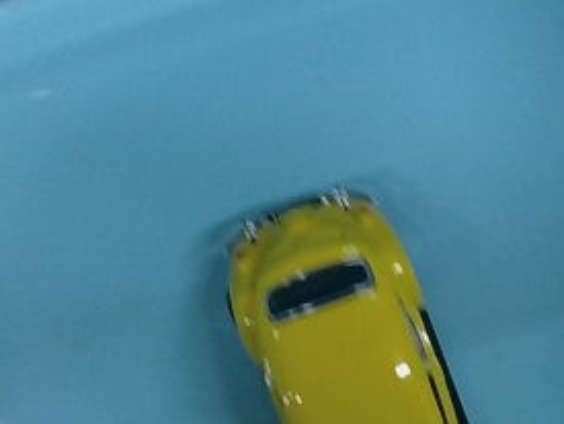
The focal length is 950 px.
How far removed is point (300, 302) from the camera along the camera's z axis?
0.247 m

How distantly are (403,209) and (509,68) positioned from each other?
0.050m

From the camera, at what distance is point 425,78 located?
270 mm

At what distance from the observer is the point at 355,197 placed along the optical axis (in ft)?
0.871

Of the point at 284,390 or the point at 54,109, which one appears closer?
the point at 284,390

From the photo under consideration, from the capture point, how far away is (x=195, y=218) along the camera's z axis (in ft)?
0.906

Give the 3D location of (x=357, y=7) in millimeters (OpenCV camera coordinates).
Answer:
(22, -57, 273)

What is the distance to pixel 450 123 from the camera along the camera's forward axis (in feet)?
0.883

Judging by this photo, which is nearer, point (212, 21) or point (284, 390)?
point (284, 390)

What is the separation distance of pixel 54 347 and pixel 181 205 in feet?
0.179

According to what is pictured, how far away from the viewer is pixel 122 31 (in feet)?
0.918

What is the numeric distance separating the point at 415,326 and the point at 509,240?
42mm

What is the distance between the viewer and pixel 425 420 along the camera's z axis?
24.3 cm

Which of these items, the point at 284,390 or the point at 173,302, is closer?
the point at 284,390

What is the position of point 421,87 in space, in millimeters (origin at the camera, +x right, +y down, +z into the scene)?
(40, -35, 270)

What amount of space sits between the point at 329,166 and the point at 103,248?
68 millimetres

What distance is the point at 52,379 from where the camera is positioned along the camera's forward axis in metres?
0.279

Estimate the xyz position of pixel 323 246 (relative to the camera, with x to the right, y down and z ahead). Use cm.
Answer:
(1.1, 0.9, 25.1)

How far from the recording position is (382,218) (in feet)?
0.846

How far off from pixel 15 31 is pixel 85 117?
0.100 feet

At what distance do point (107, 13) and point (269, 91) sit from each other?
0.050 meters
